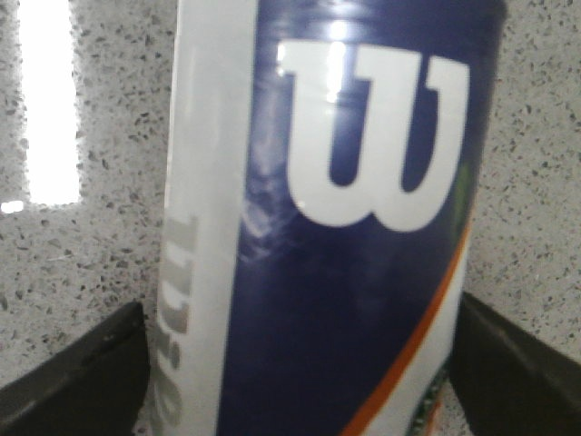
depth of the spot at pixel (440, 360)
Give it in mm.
89 millimetres
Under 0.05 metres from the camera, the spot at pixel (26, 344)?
no
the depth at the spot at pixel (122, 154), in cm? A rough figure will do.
12 centimetres
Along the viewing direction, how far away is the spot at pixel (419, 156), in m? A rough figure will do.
0.08 metres
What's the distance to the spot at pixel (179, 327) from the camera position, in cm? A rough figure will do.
8 centimetres
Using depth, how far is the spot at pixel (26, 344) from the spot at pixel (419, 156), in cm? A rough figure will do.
12 centimetres
